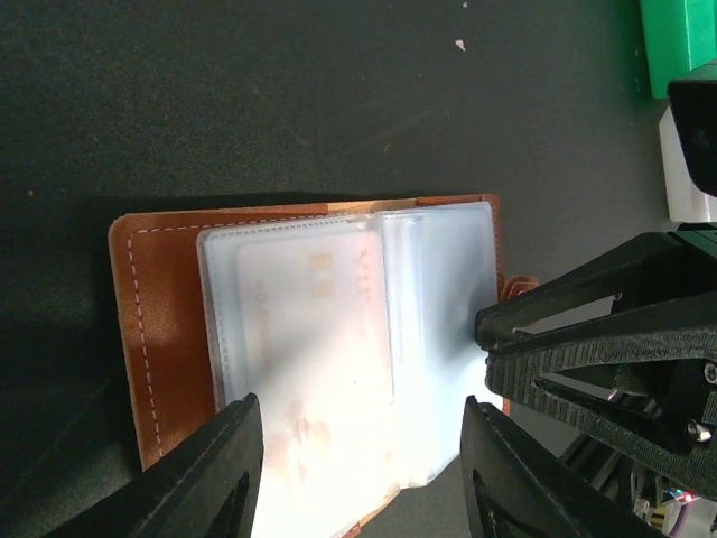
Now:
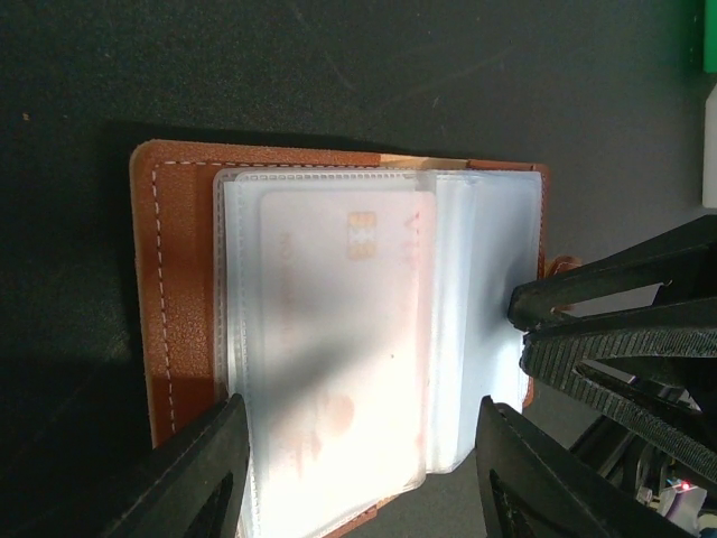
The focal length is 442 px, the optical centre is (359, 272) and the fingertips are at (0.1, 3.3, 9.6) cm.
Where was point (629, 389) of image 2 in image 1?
[587, 398]
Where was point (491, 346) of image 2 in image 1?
[457, 368]
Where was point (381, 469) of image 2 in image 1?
[356, 482]
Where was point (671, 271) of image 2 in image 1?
[616, 286]
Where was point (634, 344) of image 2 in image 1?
[581, 355]
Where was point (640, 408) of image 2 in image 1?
[598, 415]
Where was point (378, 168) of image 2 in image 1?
[327, 216]
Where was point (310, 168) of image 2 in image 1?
[267, 223]
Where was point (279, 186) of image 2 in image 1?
[245, 241]
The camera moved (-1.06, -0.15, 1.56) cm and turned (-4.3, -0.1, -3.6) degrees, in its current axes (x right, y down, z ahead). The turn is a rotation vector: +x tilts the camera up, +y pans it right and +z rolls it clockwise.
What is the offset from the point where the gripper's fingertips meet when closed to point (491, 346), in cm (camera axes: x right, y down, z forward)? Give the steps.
In image 1: (457, 368)
Lens distortion: small
With the camera's turn undone = (457, 368) rotated by (4.3, 0.1, 3.6) degrees = (451, 340)
Parallax in x = 451 − 491 = -40 px
Pixels from centre = 451 − 359 = 92 px
Depth = (focal length × move right − pixels from centre × move ahead) / parallax = (442 × (-1.06) − 92 × 1.56) / (-40) = (-468.52 − 143.52) / (-40) = -612.04 / (-40) = 15.3 cm
Right of the camera = (x − centre x) × depth / focal length = (491 − 359) × 15.3 / 442 = 4.6 cm
Down from the camera = (y − centre y) × depth / focal length = (346 − 272) × 15.3 / 442 = 2.6 cm
Offset = (right, down, depth) − fingertips = (4.6, 2.6, 15.3) − (0.1, 3.3, 9.6) = (4.5, -0.7, 5.7) cm
Between the fingers? no
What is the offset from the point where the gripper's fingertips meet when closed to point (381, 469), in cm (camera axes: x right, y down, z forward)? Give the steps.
In image 1: (356, 482)
Lens distortion: small
With the camera's turn undone = (356, 482) rotated by (4.3, 0.1, 3.6) degrees = (345, 442)
Parallax in x = 345 − 381 = -36 px
Pixels from centre = 345 − 359 = -14 px
Depth = (focal length × move right − pixels from centre × move ahead) / parallax = (442 × (-1.06) − (-14) × 1.56) / (-36) = (-468.52 − (-21.84)) / (-36) = -446.68 / (-36) = 12.4 cm
Right of the camera = (x − centre x) × depth / focal length = (381 − 359) × 12.4 / 442 = 0.6 cm
Down from the camera = (y − centre y) × depth / focal length = (469 − 272) × 12.4 / 442 = 5.5 cm
Offset = (right, down, depth) − fingertips = (0.6, 5.5, 12.4) − (0.1, 3.3, 9.6) = (0.5, 2.2, 2.8) cm
Between the fingers? no
